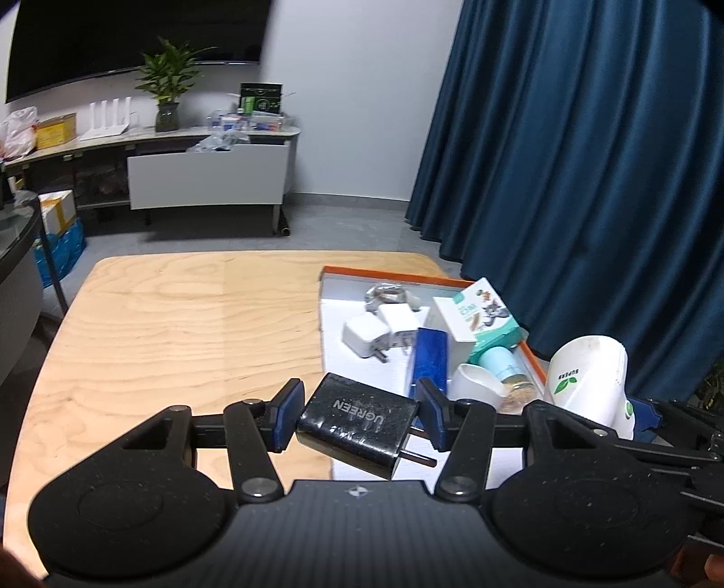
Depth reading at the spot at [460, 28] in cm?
About 113.1 centimetres.
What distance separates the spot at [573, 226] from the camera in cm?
About 90.8 centimetres.
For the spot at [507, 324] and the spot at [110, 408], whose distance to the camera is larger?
The spot at [507, 324].
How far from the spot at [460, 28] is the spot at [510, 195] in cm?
About 90.5 centimetres.
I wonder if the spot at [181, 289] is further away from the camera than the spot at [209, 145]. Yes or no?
No.
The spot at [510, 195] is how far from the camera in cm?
About 114.4 centimetres.
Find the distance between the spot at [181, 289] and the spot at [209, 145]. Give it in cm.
About 88.4 centimetres.
